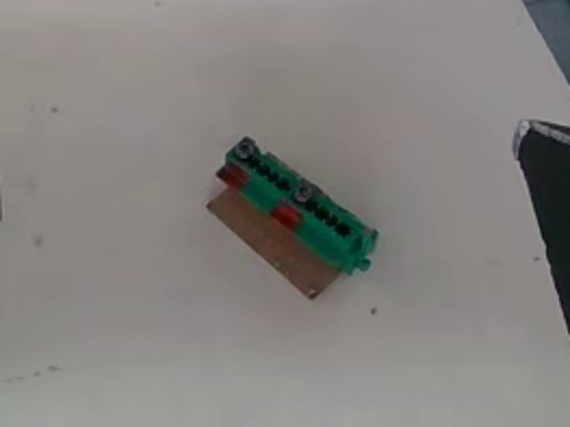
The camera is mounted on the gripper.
Question: Of pixel column 488, row 66 and pixel column 308, row 230, which has the smaller depth?
Answer: pixel column 308, row 230

Question: Range to pixel column 235, row 332?
Answer: Approximately 229 mm.

Question: Find the depth of pixel column 163, row 408.
Answer: I'd estimate 217 mm.

Question: How far are pixel column 29, row 380 and pixel column 3, row 402 from each other?
Answer: Somewhere around 8 mm.

